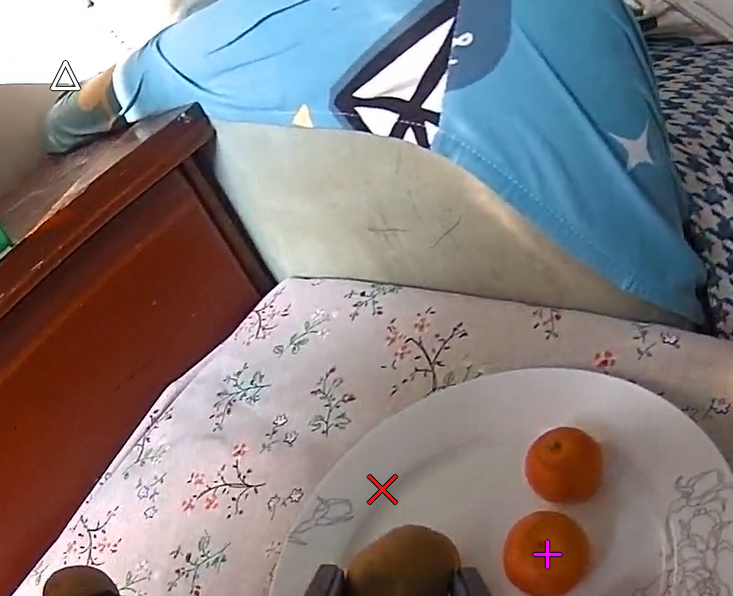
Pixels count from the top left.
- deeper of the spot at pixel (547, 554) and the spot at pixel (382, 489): the spot at pixel (382, 489)
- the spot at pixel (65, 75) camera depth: 73.9 cm
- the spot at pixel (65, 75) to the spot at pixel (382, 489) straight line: 69.5 cm
